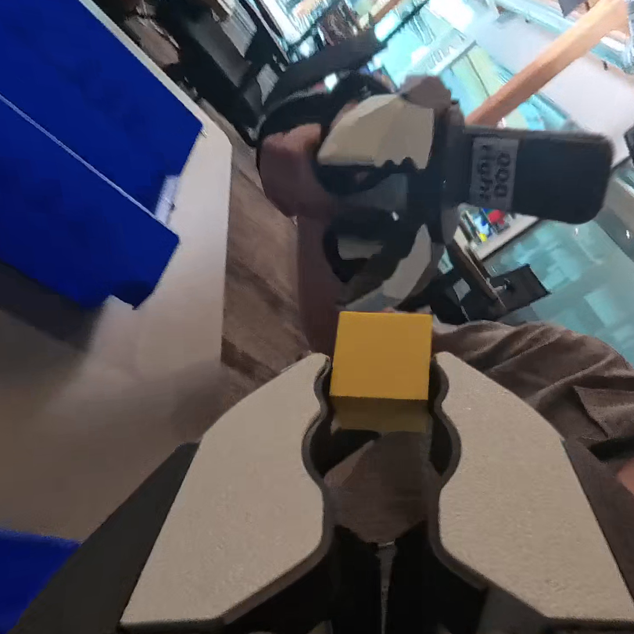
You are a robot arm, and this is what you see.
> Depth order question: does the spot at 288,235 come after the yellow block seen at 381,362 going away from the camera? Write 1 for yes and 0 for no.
1
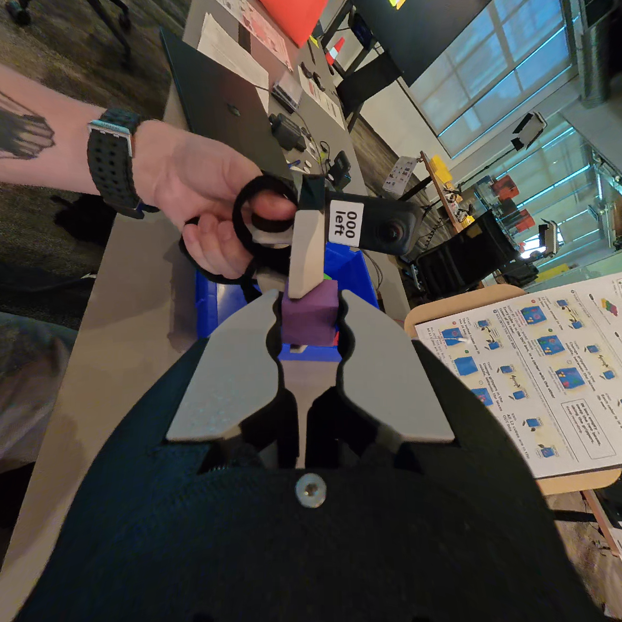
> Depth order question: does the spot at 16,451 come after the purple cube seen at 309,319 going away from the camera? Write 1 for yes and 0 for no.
1
